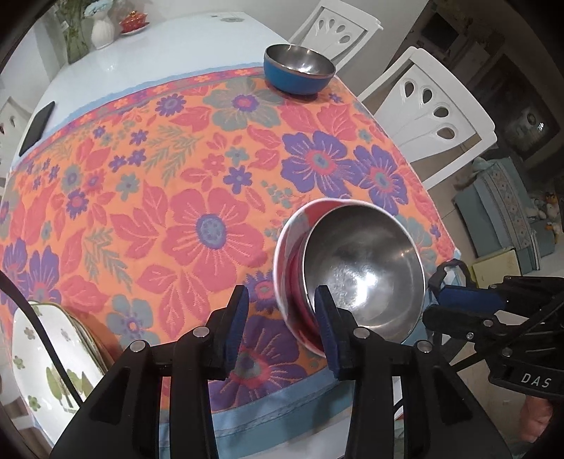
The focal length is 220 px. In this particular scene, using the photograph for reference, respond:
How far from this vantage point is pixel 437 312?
0.345 feet

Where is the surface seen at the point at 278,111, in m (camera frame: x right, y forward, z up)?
(-0.002, 0.287, 0.187)

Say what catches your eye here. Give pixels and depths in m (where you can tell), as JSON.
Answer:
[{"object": "vase", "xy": [102, 34]}, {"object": "pink-and-white bowl", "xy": [290, 247], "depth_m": 0.147}, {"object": "black phone", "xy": [36, 127]}, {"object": "blue steel-lined bowl", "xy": [299, 72], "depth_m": 0.243}]

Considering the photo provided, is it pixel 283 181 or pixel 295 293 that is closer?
pixel 295 293

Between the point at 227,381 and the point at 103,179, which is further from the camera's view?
the point at 103,179

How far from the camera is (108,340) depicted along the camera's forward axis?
5.78 inches

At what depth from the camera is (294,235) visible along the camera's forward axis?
0.491 feet

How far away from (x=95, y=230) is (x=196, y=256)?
131 millimetres

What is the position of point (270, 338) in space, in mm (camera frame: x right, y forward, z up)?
(-8, 187, -95)

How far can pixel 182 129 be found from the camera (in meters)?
0.243

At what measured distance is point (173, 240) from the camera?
0.647 feet

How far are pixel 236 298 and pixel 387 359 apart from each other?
7.7 cm

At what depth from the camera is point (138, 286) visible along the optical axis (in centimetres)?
17.4

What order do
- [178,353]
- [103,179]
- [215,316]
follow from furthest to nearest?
[103,179], [215,316], [178,353]

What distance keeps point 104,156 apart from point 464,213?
2.193m

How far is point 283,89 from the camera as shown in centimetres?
28.8

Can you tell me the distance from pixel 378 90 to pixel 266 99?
465 millimetres

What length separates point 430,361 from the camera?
2.19 inches
